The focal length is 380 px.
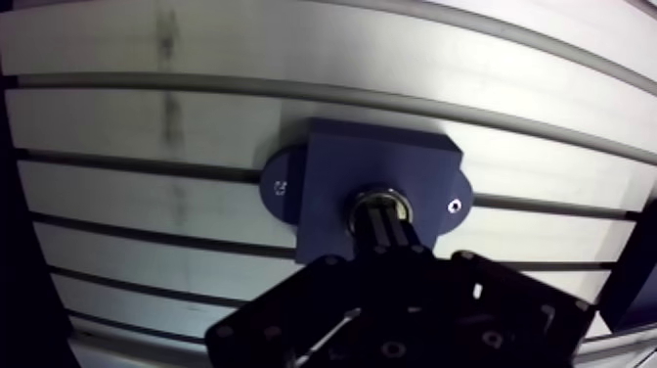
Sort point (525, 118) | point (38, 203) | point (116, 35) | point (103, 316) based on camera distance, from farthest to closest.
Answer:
point (103, 316) → point (38, 203) → point (525, 118) → point (116, 35)

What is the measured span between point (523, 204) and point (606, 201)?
75 mm

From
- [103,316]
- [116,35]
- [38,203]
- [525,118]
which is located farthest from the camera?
[103,316]

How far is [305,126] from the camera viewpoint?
0.19m

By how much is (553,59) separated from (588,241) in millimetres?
147

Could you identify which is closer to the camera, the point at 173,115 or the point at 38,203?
the point at 173,115

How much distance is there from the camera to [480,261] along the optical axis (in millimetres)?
125

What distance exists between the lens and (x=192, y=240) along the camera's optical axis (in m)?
0.23

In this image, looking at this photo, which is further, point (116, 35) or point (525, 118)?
point (525, 118)

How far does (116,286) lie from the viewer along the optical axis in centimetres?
24.8

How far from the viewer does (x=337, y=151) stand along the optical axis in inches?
6.74

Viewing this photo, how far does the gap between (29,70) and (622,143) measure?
1.253 feet

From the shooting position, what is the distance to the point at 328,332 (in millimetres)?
125

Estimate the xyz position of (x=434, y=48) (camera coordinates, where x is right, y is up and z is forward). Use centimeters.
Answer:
(5.9, 6.9, 17.0)

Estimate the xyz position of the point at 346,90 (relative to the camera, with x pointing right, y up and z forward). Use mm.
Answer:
(16, 49, 186)

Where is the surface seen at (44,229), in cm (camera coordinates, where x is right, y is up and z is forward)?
(-19.9, -3.1, 22.3)

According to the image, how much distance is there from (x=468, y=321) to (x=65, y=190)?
23.9cm

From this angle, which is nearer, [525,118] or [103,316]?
[525,118]

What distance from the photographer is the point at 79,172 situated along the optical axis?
20.2 centimetres

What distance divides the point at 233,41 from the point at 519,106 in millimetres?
155

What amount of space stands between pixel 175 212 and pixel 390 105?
0.14 meters

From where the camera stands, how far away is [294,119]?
0.19 m

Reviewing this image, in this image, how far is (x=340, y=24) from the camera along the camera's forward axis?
16.6cm
